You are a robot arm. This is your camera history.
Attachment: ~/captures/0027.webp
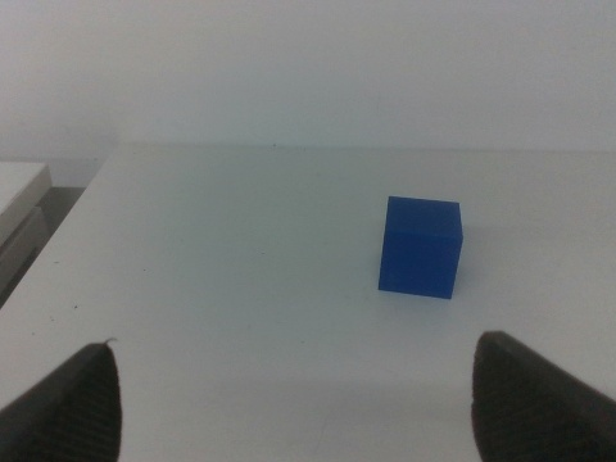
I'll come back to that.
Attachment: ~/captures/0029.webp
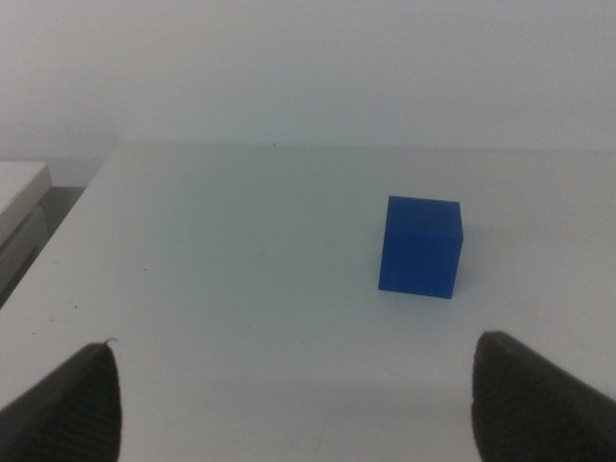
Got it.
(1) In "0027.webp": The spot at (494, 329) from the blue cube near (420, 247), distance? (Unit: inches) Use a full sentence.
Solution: The spot at (494, 329) and the blue cube near (420, 247) are 2.8 in apart.
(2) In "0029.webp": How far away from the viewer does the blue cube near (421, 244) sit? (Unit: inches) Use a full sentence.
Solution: The blue cube near (421, 244) lies at roughly 15.2 in from the camera.
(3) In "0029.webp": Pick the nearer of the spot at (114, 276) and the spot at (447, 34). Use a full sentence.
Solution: Weighing the spot at (114, 276) against the spot at (447, 34) for camera distance, the nearer is the spot at (114, 276).
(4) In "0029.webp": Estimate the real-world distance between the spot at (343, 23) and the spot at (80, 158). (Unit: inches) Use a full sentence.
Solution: A string stretched from the spot at (343, 23) to the spot at (80, 158) would measure 12.6 in.
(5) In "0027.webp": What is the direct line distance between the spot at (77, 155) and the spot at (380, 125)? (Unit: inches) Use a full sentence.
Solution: The straight-line distance between the spot at (77, 155) and the spot at (380, 125) is 13.1 in.
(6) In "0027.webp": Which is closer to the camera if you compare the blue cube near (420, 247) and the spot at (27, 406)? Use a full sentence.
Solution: The nearer to the camera, of the blue cube near (420, 247) and the spot at (27, 406), is the spot at (27, 406).
